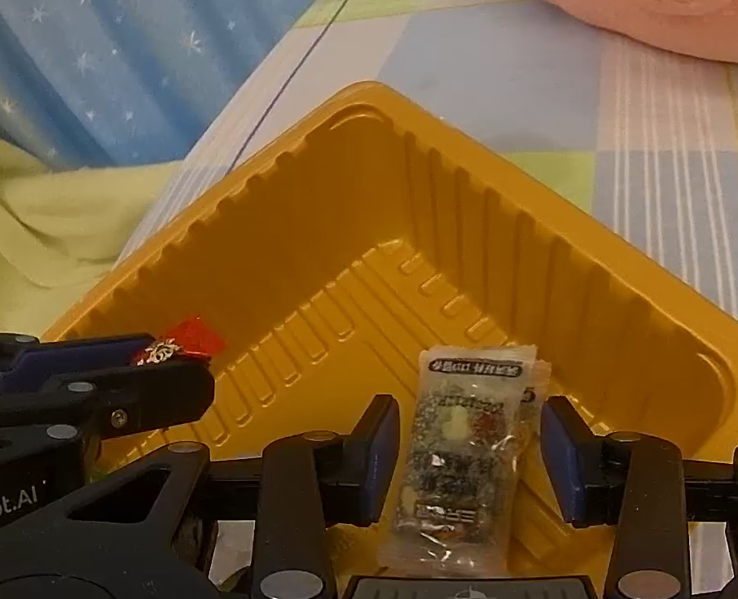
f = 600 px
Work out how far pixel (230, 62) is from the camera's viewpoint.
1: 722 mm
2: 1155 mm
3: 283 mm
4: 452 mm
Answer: 1
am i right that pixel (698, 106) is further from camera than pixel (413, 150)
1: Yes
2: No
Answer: 1
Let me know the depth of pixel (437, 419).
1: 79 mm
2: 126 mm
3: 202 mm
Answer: 3
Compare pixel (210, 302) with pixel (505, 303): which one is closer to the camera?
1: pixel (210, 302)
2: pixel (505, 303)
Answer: 2
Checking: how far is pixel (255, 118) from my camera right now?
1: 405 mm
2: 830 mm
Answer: 1
